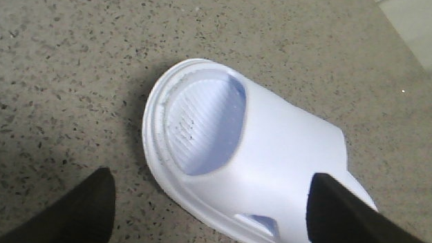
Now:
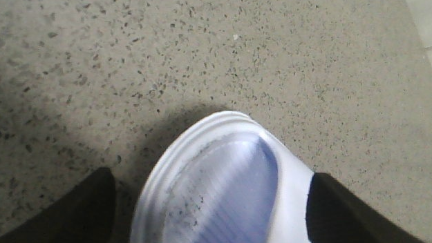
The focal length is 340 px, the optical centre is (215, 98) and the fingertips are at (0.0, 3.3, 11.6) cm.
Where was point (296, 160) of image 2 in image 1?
[265, 90]
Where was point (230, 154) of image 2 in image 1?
[208, 90]
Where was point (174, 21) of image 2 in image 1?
[144, 1]
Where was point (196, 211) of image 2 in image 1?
[189, 129]
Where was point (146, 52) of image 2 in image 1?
[127, 26]
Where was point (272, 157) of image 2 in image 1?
[242, 89]
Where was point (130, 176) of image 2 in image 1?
[135, 115]
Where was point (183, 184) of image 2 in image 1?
[174, 108]
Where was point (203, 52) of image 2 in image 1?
[172, 22]
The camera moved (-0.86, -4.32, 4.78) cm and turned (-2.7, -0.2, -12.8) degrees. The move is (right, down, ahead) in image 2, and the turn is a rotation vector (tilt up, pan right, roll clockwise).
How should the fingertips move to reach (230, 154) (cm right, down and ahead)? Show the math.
Match in image 1: (208, 90)
Lens distortion: small
Without the rotation = (208, 90) rotated by (2.7, 0.2, 12.8) degrees = (213, 73)
Parallax in y = 73 - 154 = -81 px
Pixels from centre = 73 - 98 = -25 px
Depth = (focal length * move down - pixels from centre * move ahead) / parallax = (340 * (-4.32) - (-25) * 4.78) / (-81) = (-1468.8 - (-119.5)) / (-81) = -1349.3 / (-81) = 16.7 cm
Right of the camera = (x - centre x) * depth / focal length = (230 - 215) * 16.7 / 340 = 0.7 cm
Down from the camera = (y - centre y) * depth / focal length = (154 - 98) * 16.7 / 340 = 2.8 cm
Offset = (right, down, depth) - fingertips = (0.7, 2.8, 16.7) - (0.0, 3.3, 11.6) = (0.7, -0.5, 5.1) cm
Between the fingers? no
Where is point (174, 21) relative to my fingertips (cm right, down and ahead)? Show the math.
Match in image 1: (144, 1)
Lens distortion: small
Without the rotation = (144, 1) rotated by (2.7, 0.2, 12.8) degrees = (170, -30)
Parallax in y = -30 - 21 = -51 px
Pixels from centre = -30 - 98 = -128 px
Depth = (focal length * move down - pixels from centre * move ahead) / parallax = (340 * (-4.32) - (-128) * 4.78) / (-51) = (-1468.8 - (-611.84)) / (-51) = -856.96 / (-51) = 16.8 cm
Right of the camera = (x - centre x) * depth / focal length = (174 - 215) * 16.8 / 340 = -2.0 cm
Down from the camera = (y - centre y) * depth / focal length = (21 - 98) * 16.8 / 340 = -3.8 cm
Offset = (right, down, depth) - fingertips = (-2.0, -3.8, 16.8) - (0.0, 3.3, 11.6) = (-2.0, -7.1, 5.2) cm
Between the fingers? no
